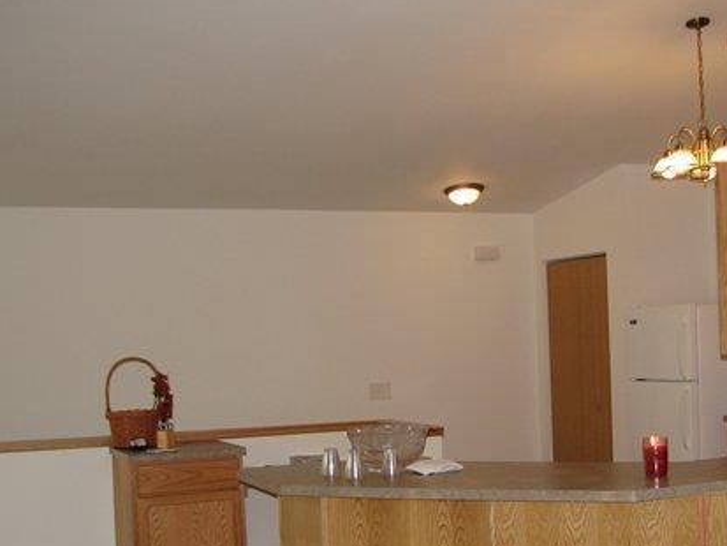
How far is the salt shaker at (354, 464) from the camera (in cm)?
430.5
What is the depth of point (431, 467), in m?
4.320
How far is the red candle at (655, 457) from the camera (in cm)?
397.7
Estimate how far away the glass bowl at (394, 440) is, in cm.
453.1
